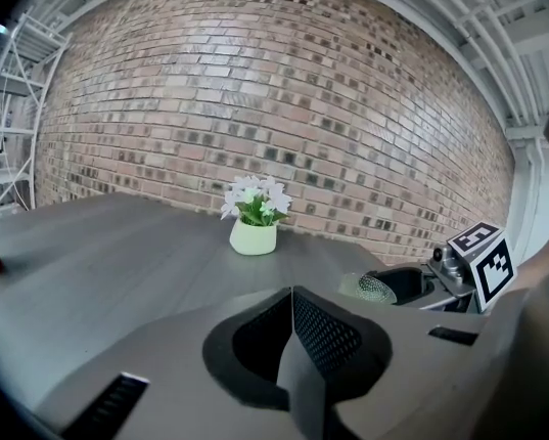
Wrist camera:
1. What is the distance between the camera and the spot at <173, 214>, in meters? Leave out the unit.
0.520
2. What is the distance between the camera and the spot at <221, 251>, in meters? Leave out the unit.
0.380
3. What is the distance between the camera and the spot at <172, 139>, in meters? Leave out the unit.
0.539
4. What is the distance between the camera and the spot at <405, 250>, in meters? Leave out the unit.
0.707
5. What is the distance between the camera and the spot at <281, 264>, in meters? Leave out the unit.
0.388
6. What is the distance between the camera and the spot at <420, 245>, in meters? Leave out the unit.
0.706
